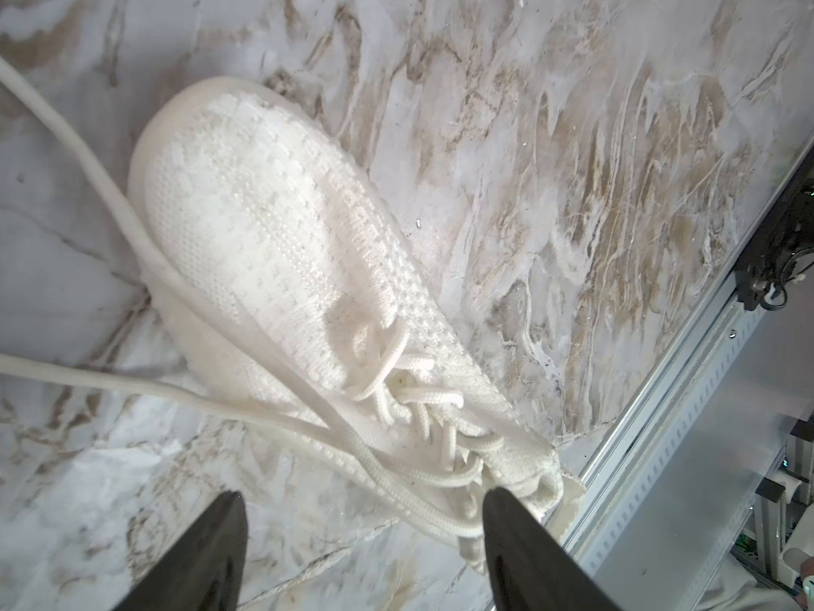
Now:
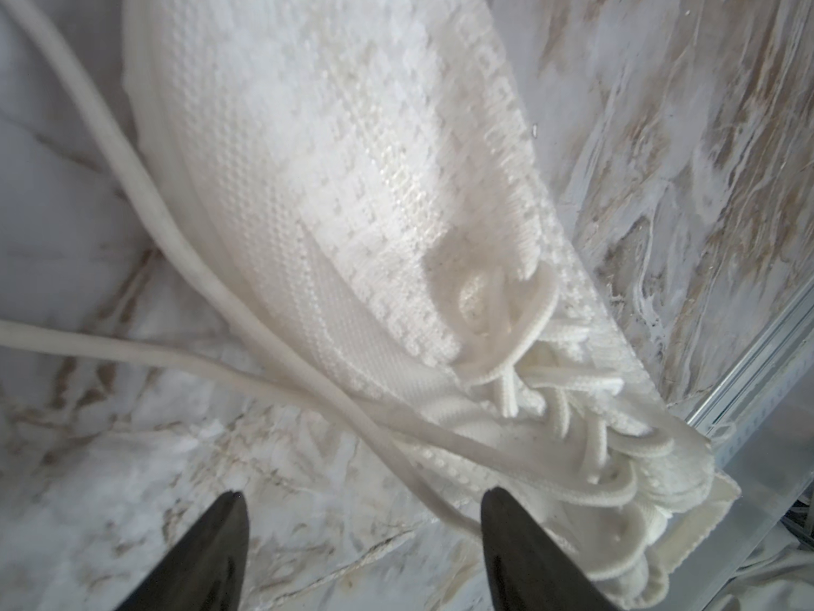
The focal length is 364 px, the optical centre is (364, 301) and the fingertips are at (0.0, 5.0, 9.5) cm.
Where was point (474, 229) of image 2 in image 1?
[357, 295]
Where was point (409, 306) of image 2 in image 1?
[310, 347]
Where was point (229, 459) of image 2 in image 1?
[185, 474]
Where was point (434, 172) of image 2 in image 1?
[327, 259]
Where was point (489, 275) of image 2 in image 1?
[369, 326]
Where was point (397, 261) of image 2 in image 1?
[303, 317]
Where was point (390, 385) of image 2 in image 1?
[303, 404]
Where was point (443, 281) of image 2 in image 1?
[340, 329]
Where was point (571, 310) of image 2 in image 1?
[429, 349]
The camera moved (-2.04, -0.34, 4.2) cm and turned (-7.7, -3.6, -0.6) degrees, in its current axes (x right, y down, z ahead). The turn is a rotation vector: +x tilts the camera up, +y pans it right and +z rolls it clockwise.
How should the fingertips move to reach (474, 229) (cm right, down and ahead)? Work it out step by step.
Match in image 1: (357, 295)
Lens distortion: small
With the camera's turn undone = (357, 295) rotated by (7.7, 3.6, 0.6) degrees = (380, 246)
Parallax in x = 380 - 474 = -94 px
Pixels from centre = 380 - 364 = 16 px
Depth = (focal length × move right - pixels from centre × move ahead) / parallax = (364 × (-2.04) - 16 × 4.2) / (-94) = (-742.56 - 67.2) / (-94) = -809.76 / (-94) = 8.6 cm
Right of the camera = (x - centre x) × depth / focal length = (474 - 364) × 8.6 / 364 = 2.6 cm
Down from the camera = (y - centre y) × depth / focal length = (229 - 301) × 8.6 / 364 = -1.7 cm
Offset = (right, down, depth) - fingertips = (2.6, -1.7, 8.6) - (0.0, 5.0, 9.5) = (2.6, -6.7, -0.9) cm
Between the fingers? no
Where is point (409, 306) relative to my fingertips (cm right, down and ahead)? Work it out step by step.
Match in image 1: (310, 347)
Lens distortion: small
With the camera's turn undone = (310, 347) rotated by (7.7, 3.6, 0.6) degrees = (333, 297)
Parallax in x = 333 - 409 = -76 px
Pixels from centre = 333 - 364 = -31 px
Depth = (focal length × move right - pixels from centre × move ahead) / parallax = (364 × (-2.04) - (-31) × 4.2) / (-76) = (-742.56 - (-130.2)) / (-76) = -612.36 / (-76) = 8.1 cm
Right of the camera = (x - centre x) × depth / focal length = (409 - 364) × 8.1 / 364 = 1.0 cm
Down from the camera = (y - centre y) × depth / focal length = (306 - 301) × 8.1 / 364 = 0.1 cm
Offset = (right, down, depth) - fingertips = (1.0, 0.1, 8.1) - (0.0, 5.0, 9.5) = (1.0, -4.9, -1.4) cm
Between the fingers? no
